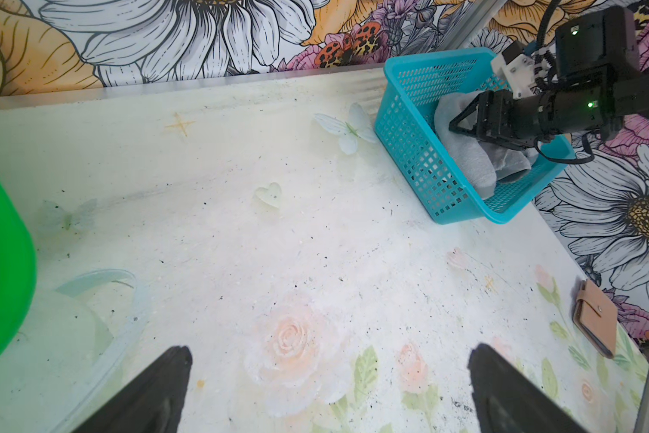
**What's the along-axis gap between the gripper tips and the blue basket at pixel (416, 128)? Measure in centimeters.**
33.7cm.

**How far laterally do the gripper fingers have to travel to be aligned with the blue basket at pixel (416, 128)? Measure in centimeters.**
12.3cm right.

